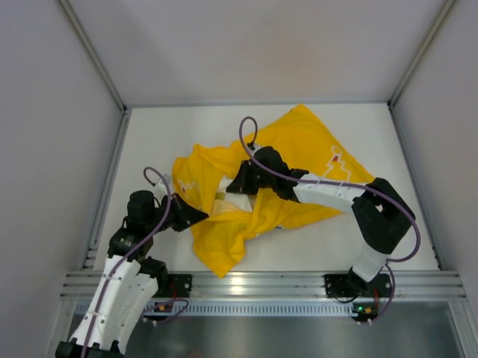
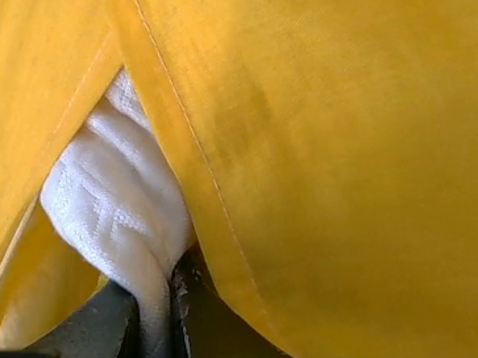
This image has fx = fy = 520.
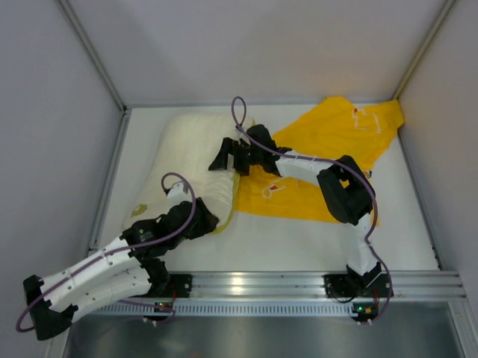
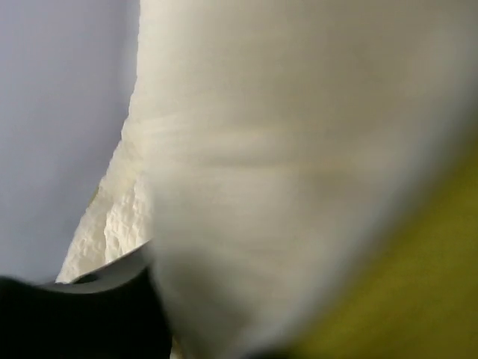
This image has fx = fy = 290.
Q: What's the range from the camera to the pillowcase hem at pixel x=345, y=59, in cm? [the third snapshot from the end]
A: about 15.4 cm
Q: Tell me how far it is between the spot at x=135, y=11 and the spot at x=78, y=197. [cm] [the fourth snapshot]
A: about 39.6 cm
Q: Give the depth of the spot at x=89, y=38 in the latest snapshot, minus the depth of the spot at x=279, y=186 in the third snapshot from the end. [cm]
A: 35.0 cm
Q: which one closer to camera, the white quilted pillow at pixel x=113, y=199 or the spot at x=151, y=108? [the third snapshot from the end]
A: the white quilted pillow at pixel x=113, y=199
